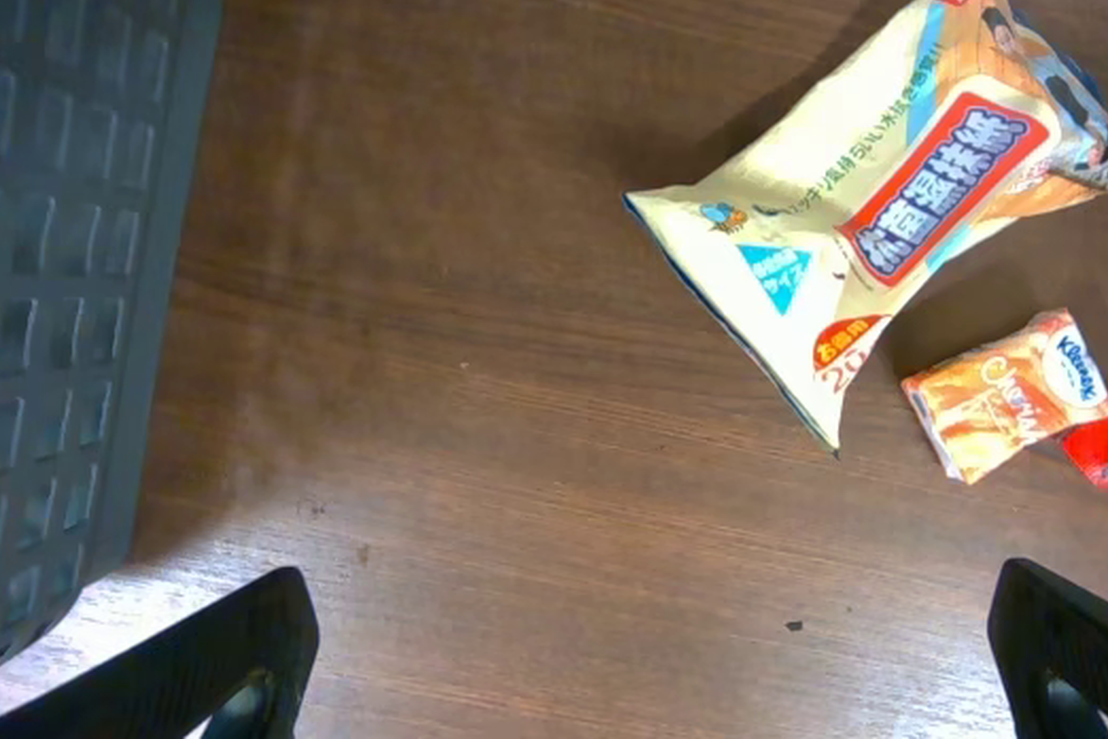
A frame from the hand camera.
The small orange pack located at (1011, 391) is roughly 0.046 m across.
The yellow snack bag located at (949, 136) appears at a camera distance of 0.280 m.
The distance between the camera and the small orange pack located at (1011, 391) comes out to 0.297 m.
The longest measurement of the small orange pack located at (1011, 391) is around 0.074 m.
